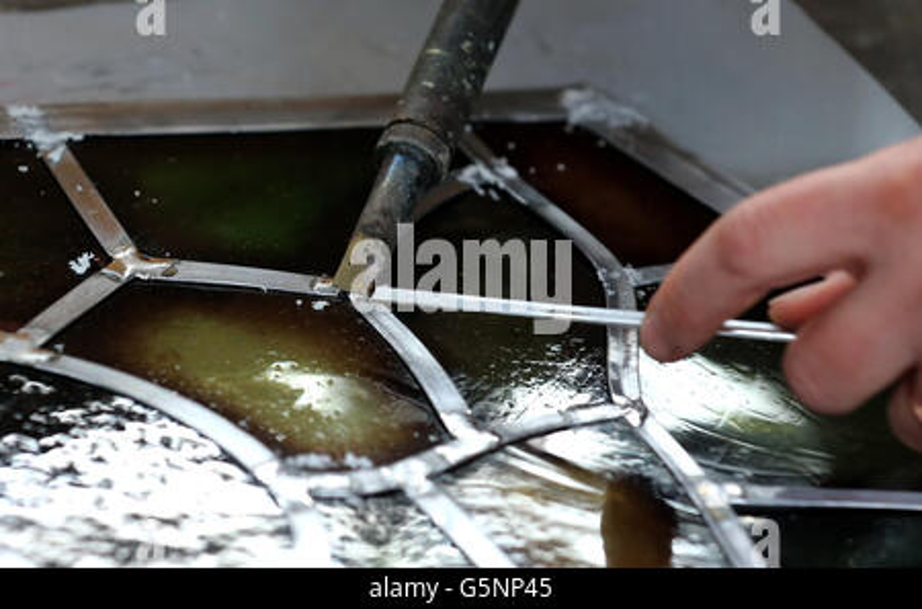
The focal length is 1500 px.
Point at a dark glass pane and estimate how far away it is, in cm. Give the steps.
Location: (238, 193)
Endpoints: (97, 185), (363, 201)
Apparent size = sqrt((363 - 97)**2 + (201 - 185)**2) = 266 px
Real size ~ 9.3 cm
Distance = focal length * real size / apparent size = 1500 * 9.3 / 266 = 52.4 cm
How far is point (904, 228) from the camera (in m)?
0.359
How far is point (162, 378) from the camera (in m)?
0.437
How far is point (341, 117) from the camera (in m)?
0.586
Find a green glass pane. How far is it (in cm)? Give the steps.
Location: (265, 366)
Endpoints: (93, 312), (433, 423)
Apparent size = sqrt((433 - 93)**2 + (423 - 312)**2) = 358 px
Real size ~ 10.6 cm
Distance = focal length * real size / apparent size = 1500 * 10.6 / 358 = 44.4 cm
